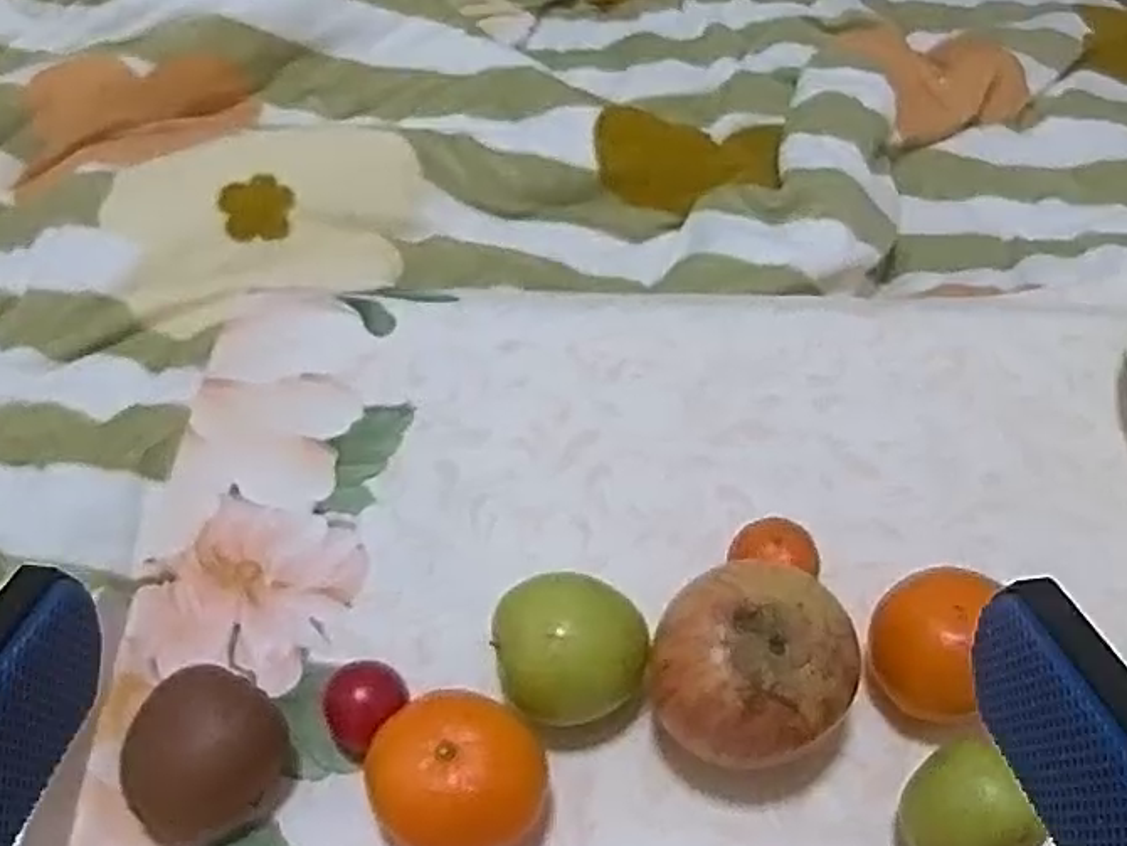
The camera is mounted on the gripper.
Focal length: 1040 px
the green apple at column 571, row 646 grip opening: 53 mm
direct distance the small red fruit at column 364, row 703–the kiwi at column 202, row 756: 59 mm
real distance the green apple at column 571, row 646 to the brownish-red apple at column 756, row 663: 61 mm
